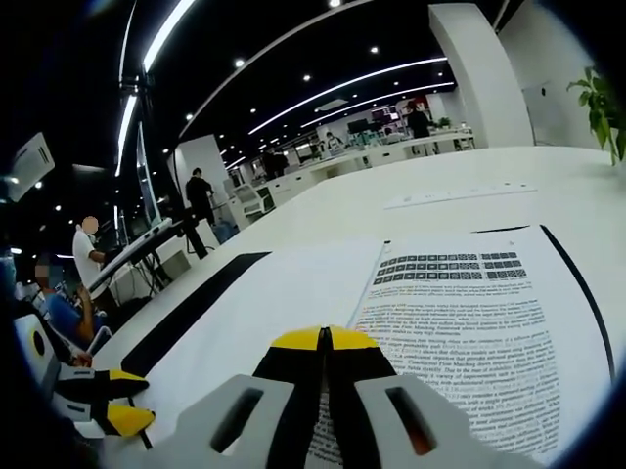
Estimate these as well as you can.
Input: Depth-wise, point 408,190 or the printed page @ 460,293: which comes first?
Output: printed page @ 460,293
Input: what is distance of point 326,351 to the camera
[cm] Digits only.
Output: 9.4
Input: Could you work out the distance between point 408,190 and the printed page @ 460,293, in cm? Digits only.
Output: 32.6
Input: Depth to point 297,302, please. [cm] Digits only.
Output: 18.0
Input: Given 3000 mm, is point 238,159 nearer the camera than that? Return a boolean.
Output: false
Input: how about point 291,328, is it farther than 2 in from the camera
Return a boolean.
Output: true
